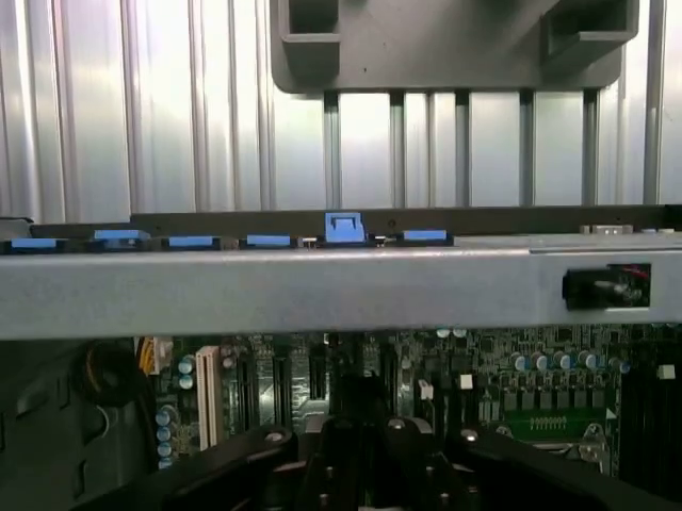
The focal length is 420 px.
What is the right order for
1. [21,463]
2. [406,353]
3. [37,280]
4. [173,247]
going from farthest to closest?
[406,353], [21,463], [173,247], [37,280]

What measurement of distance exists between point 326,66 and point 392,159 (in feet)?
0.21

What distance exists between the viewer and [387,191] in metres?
0.25

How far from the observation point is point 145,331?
8.8 cm

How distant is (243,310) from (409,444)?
5.0cm

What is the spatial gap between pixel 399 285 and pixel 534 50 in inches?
9.02

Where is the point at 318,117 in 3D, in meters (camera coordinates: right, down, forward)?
(-0.013, -0.085, 0.250)

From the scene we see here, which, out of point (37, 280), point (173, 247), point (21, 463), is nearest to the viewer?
point (37, 280)

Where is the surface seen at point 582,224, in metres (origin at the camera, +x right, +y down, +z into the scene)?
(0.140, -0.021, 0.241)

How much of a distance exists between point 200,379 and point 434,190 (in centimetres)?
17.4

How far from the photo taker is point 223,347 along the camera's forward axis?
0.772 ft

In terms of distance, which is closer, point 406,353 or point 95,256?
point 95,256

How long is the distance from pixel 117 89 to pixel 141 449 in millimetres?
209

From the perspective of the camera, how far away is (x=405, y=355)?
24.2 cm

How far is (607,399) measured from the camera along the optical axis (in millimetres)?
246

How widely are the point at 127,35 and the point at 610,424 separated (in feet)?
1.20

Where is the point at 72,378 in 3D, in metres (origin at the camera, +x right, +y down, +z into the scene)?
(-0.115, 0.051, 0.178)

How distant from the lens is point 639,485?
0.25m

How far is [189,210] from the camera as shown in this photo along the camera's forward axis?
0.25 m

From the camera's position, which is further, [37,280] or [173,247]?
[173,247]

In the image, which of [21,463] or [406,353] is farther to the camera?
[406,353]

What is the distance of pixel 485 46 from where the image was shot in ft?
0.81

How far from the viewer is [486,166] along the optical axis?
10.04 inches
